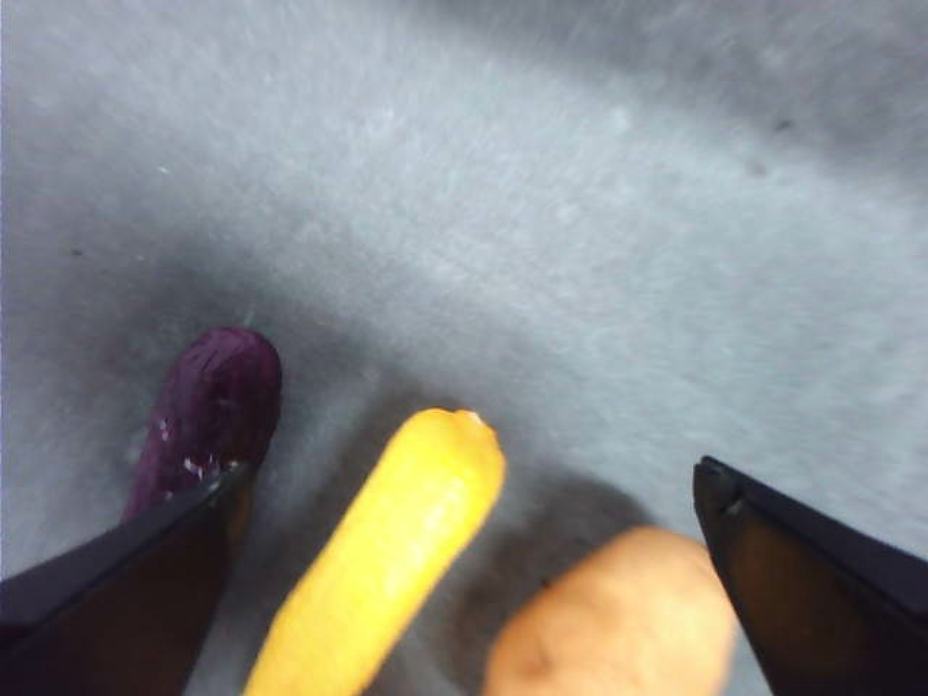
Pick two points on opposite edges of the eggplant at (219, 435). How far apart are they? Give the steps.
True size ≈ 4.3 cm
Endpoints: (153, 411), (266, 452)
Size in pixels = sqrt((266 - 153)^2 + (452 - 411)^2) = 120 px
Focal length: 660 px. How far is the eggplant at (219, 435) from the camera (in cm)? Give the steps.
Distance from the camera = focal length * true size / size in pixels = 660 * 4.3 / 120 = 23.6 cm
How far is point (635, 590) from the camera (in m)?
0.198
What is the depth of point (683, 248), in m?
0.278
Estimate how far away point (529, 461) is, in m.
0.265
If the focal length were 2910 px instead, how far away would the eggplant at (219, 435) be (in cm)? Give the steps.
Distance from the camera = focal length * true size / size in pixels = 2910 * 4.3 / 120 = 104.3 cm
